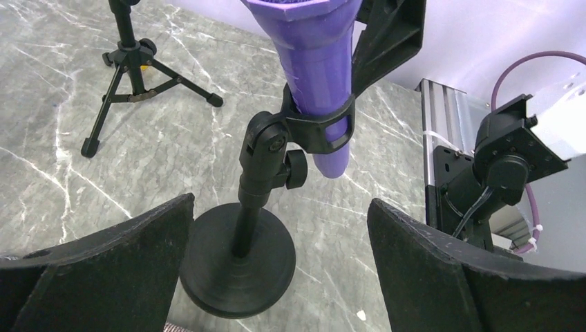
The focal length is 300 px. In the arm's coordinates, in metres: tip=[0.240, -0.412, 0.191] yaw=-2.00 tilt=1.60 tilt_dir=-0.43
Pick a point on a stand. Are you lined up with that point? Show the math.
Stand: at (133, 55)
Going straight down, the gripper lands at: (250, 300)
Offset right in the picture ≈ -0.161 m
Offset up in the picture ≈ 0.223 m
Picture right, in the arm's axes = (cos(yaw), sin(yaw)) = (cos(-2.00), sin(-2.00)) = (-0.416, -0.909)
Picture up, in the arm's axes = (-sin(yaw), cos(yaw)) = (0.909, -0.416)
Move = offset right * picture right + offset up * picture up = -0.161 * (-0.416, -0.909) + 0.223 * (0.909, -0.416) = (0.270, 0.054) m
Goal = tip + move = (0.240, -0.412) + (0.270, 0.054) = (0.510, -0.358) m
Length of the move = sqrt(0.270^2 + 0.054^2) = 0.275 m
Lined up (within 0.02 m)? 0.275 >= 0.02, so no
